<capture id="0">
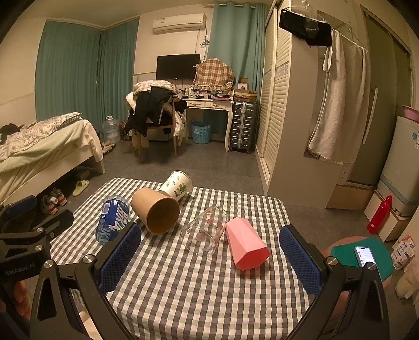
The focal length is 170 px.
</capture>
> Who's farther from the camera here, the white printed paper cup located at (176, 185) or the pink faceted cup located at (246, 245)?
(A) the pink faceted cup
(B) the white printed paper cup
B
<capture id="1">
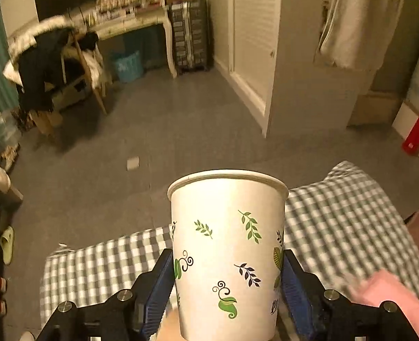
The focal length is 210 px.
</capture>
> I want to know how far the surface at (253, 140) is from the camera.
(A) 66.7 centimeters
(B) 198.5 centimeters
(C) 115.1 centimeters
C
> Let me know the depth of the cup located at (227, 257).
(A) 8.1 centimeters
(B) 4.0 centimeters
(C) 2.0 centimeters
A
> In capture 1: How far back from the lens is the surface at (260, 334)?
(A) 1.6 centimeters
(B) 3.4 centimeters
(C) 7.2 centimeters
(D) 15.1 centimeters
C
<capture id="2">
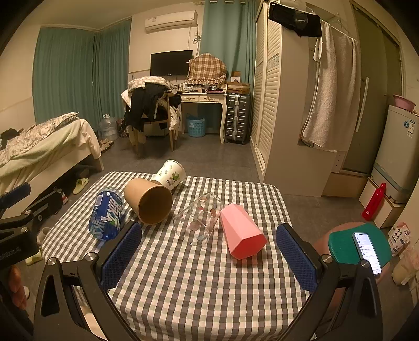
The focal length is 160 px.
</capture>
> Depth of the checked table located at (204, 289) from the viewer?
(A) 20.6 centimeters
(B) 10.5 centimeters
A
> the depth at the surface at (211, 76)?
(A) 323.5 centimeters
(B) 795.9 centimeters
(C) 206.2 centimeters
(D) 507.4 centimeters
C
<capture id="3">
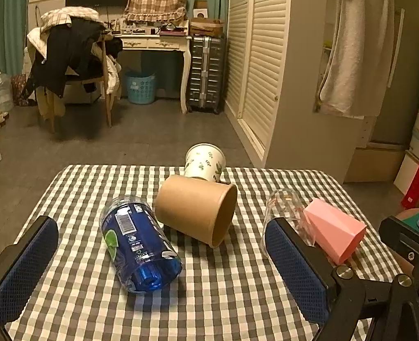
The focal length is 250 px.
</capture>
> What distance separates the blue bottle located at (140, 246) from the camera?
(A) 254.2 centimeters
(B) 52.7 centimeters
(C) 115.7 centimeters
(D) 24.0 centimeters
D
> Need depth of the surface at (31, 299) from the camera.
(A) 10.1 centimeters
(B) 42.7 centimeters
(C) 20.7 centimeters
C
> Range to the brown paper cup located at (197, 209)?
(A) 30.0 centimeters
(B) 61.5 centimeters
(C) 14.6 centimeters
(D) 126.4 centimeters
A
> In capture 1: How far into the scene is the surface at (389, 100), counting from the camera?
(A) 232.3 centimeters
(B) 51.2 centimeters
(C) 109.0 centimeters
C
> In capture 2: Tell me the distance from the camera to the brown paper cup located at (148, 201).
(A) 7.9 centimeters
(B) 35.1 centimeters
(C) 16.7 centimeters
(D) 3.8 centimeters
B
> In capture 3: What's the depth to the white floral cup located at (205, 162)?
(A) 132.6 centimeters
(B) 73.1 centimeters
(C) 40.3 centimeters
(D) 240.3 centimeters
C
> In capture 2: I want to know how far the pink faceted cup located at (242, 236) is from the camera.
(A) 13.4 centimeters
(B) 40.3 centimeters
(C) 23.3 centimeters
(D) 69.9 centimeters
C
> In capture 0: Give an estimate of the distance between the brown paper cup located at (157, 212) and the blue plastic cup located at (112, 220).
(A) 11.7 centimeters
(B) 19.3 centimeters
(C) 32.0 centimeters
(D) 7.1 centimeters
A
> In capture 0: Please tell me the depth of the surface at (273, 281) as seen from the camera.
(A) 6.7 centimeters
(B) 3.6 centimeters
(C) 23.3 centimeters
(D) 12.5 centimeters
C
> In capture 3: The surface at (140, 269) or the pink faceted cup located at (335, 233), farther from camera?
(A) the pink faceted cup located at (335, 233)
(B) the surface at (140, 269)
A
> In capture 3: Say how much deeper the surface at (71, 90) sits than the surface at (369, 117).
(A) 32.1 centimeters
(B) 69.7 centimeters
B
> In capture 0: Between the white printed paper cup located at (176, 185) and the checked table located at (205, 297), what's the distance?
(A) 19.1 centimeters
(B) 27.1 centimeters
B
